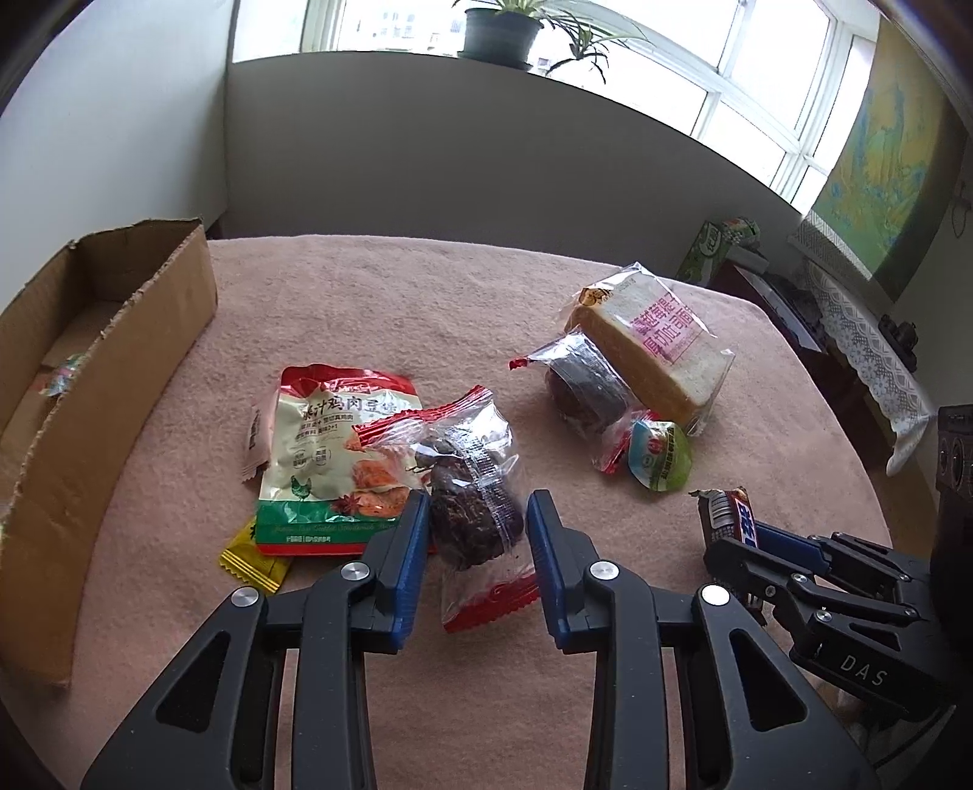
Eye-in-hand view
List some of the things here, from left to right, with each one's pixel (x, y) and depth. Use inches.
- yellow candy wrapper: [241, 558]; 4.6 in
- red green food pouch: [323, 493]; 5.4 in
- packaged bread slice: [667, 356]; 8.3 in
- cardboard box: [711, 246]; 29.7 in

